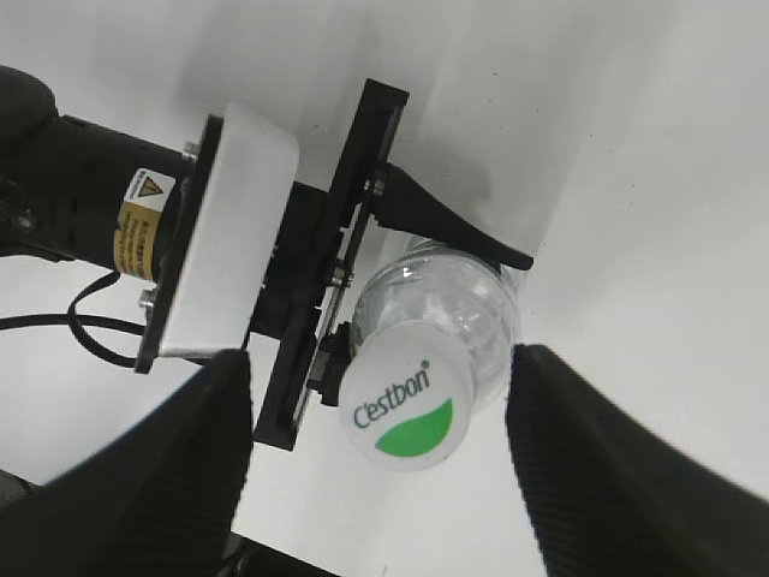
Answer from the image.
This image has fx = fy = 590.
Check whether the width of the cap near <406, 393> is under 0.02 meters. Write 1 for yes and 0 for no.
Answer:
0
